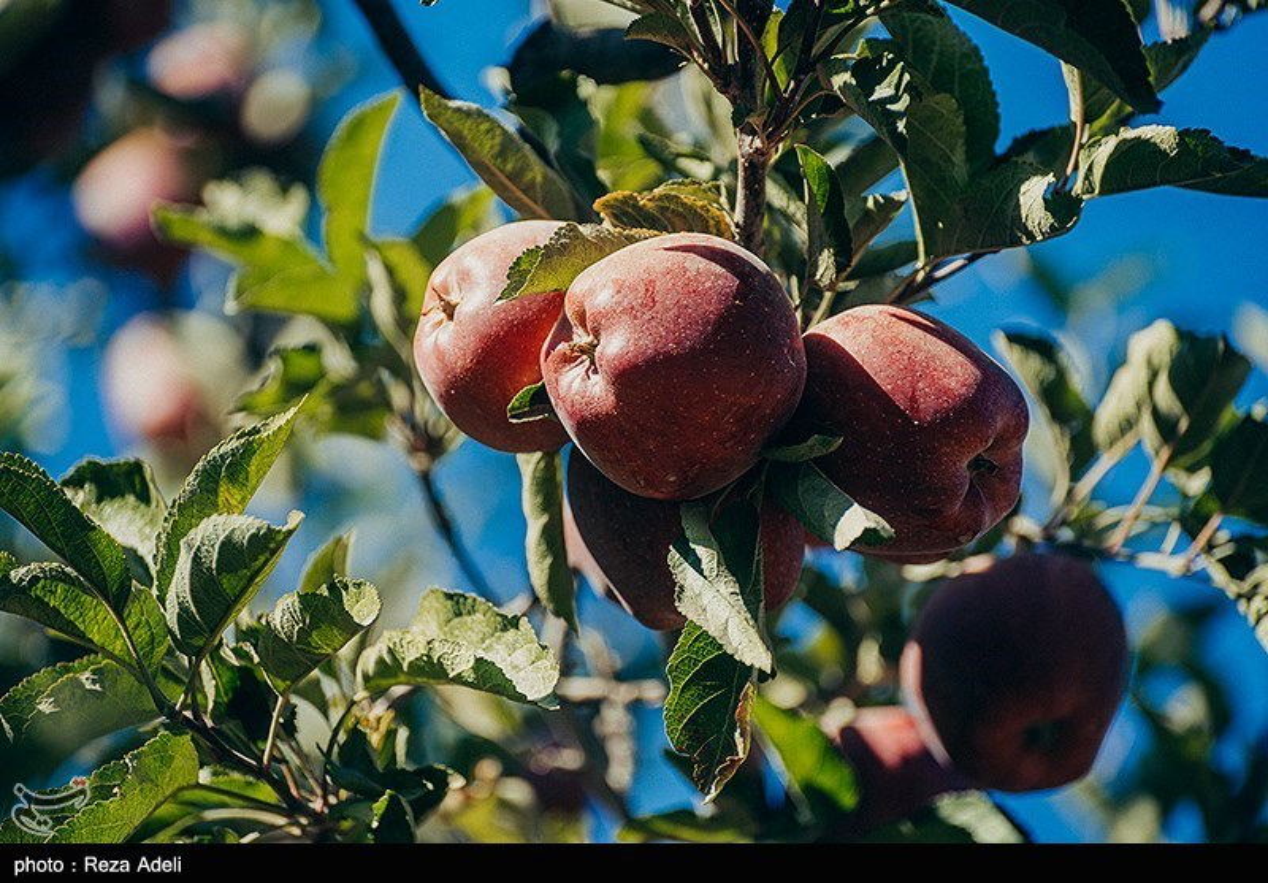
How far back from the lens is the green leaf at x=948, y=165? (in cm) No need to be exact. Just the number. -> 60
For the surface at x=1091, y=527 and the red apple at x=676, y=363, how much farther from the camera is the first? (in cm) No need to be exact. Just the number. -> 24
Need depth of the surface at x=235, y=127 from the camera. (in cm) No need to be exact. Just the number. -> 119
Is the distance from the camera to the blurred apple in background at x=137, y=195 smaller than the distance from the camera to the sunlit leaf at x=463, y=650? Answer yes or no. -> No.
The surface at x=371, y=398 vs the surface at x=517, y=679, which is nearer the lens? -> surface at x=517, y=679
